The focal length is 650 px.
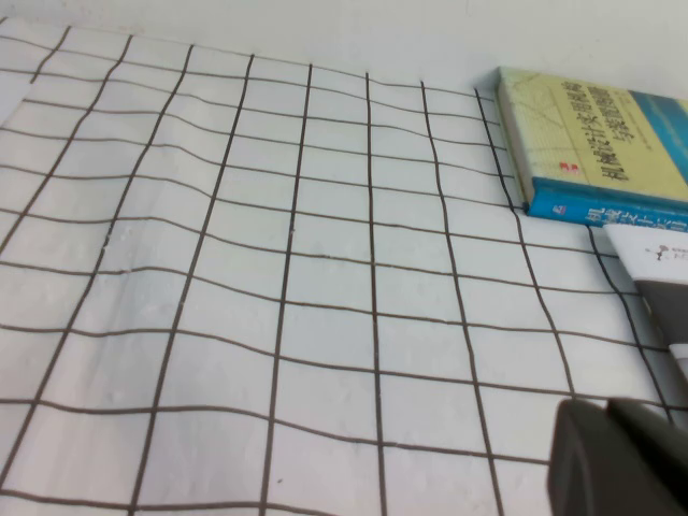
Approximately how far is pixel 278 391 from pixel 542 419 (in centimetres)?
12.8

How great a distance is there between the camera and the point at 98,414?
0.890ft

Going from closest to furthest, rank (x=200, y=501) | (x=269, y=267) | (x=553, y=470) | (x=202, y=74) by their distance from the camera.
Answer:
(x=553, y=470) → (x=200, y=501) → (x=269, y=267) → (x=202, y=74)

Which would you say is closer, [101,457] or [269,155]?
[101,457]

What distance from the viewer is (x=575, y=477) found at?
102 mm

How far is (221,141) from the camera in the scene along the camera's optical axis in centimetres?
44.5

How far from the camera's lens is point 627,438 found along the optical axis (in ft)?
0.325

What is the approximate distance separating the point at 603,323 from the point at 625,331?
0.012 metres

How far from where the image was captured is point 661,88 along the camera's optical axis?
584 millimetres

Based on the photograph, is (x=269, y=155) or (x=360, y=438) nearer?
(x=360, y=438)

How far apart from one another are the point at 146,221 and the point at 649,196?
327 millimetres

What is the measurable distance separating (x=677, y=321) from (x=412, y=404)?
0.166m

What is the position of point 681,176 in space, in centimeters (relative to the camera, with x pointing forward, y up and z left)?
(47.1, 6.8, -24.2)

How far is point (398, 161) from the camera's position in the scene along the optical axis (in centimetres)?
46.8

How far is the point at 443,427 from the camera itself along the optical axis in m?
0.302

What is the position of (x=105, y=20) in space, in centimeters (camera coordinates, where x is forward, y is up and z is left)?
(53.3, 20.3, 19.1)

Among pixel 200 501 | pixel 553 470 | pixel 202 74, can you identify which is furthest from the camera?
pixel 202 74

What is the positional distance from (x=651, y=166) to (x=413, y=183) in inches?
6.95

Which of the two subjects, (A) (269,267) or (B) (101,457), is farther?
(A) (269,267)

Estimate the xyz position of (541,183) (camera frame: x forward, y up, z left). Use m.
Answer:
(0.436, 0.059, -0.132)

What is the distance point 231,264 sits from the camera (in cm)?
35.2

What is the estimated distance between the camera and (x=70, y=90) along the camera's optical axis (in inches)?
18.02

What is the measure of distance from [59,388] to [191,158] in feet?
0.625
